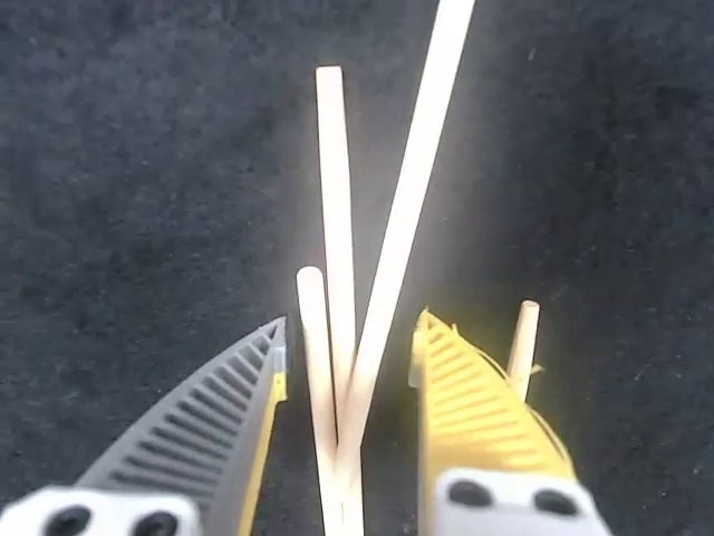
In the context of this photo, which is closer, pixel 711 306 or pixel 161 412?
pixel 161 412

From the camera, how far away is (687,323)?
0.443ft

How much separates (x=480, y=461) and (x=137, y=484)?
56 mm

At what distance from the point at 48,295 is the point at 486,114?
11.5cm

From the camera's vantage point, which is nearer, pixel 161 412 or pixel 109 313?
pixel 161 412

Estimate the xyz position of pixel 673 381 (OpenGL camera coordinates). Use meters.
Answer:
(0.090, -0.033, -0.143)

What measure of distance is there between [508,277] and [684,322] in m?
0.050

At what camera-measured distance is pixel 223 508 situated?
78mm

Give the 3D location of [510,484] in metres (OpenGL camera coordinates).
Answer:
(0.024, -0.034, -0.078)

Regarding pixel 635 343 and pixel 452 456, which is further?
pixel 635 343

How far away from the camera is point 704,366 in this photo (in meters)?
0.141

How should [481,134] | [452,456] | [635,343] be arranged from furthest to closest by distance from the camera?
[635,343] > [481,134] > [452,456]

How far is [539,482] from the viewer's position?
0.079m

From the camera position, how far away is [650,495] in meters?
0.162

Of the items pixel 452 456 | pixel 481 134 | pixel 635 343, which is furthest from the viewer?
pixel 635 343

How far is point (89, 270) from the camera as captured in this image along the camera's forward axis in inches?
4.95

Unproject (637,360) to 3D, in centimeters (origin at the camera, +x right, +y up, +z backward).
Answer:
(7.7, -2.6, -13.9)

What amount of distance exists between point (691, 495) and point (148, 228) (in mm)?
184

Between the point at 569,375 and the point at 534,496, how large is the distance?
0.071 m

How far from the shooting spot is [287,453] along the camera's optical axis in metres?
0.153

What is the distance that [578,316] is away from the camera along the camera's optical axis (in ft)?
0.436

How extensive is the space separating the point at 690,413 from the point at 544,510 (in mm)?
101

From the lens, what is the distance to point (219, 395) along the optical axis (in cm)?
10.0
